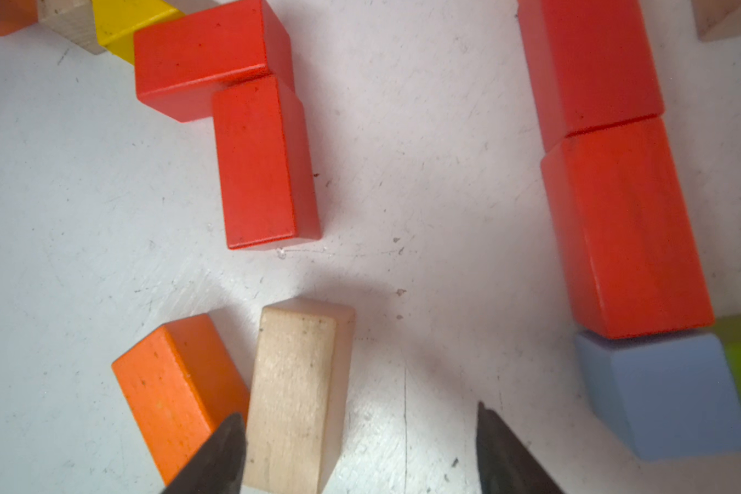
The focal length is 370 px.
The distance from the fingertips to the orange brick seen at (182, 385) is 9 cm.
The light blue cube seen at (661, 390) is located 9 cm from the end effector's fingertips.
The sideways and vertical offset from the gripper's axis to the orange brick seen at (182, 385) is 7 cm to the left and 3 cm down.
